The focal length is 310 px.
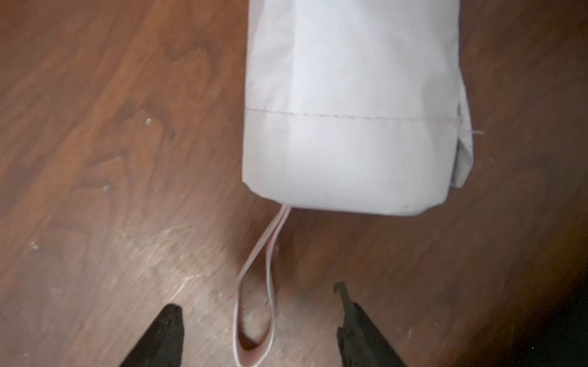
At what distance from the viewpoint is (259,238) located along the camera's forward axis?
0.421 feet

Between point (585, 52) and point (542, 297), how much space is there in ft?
0.290

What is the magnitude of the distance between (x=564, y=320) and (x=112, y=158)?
0.182 metres

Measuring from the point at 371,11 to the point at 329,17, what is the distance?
0.012 metres

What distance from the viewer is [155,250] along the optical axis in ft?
0.427

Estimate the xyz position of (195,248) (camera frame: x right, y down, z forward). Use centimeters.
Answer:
(-4.2, 2.5, 12.9)

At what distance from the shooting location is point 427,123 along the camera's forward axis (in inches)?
3.50

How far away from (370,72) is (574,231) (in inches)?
4.17

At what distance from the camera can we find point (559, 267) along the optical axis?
130 millimetres

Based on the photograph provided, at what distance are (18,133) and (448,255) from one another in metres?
0.189

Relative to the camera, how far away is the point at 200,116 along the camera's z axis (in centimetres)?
12.4

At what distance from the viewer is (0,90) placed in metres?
0.124

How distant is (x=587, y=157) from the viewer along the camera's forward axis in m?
0.125

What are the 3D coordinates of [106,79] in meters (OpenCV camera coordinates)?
(-0.081, -0.042, 0.122)

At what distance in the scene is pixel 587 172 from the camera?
0.126m

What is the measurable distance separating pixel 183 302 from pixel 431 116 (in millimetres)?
116

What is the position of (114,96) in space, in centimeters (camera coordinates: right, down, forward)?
(-7.8, -3.5, 12.3)

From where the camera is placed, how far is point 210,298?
0.131 metres
